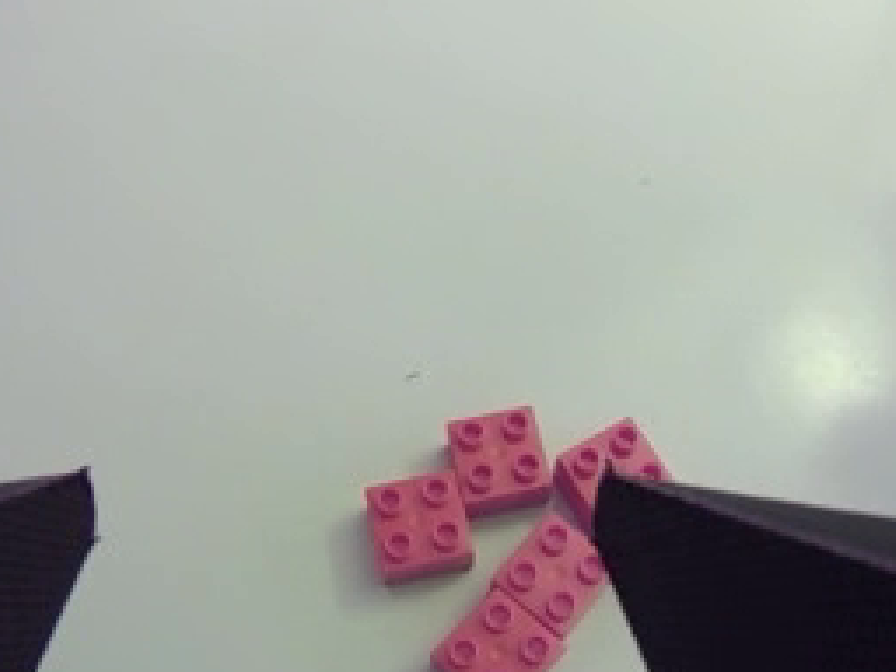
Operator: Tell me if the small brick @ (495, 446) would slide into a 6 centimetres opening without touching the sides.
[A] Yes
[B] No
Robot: A
